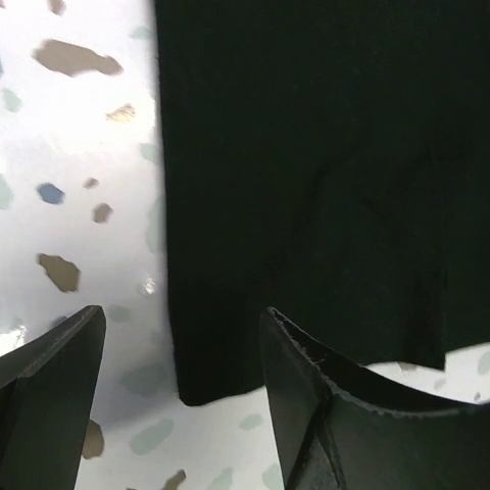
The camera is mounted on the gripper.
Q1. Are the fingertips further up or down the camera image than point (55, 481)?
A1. Up.

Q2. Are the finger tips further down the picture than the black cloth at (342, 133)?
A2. Yes.

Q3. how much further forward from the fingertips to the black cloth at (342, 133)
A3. 0.080 metres.

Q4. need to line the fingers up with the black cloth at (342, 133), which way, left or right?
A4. Right.

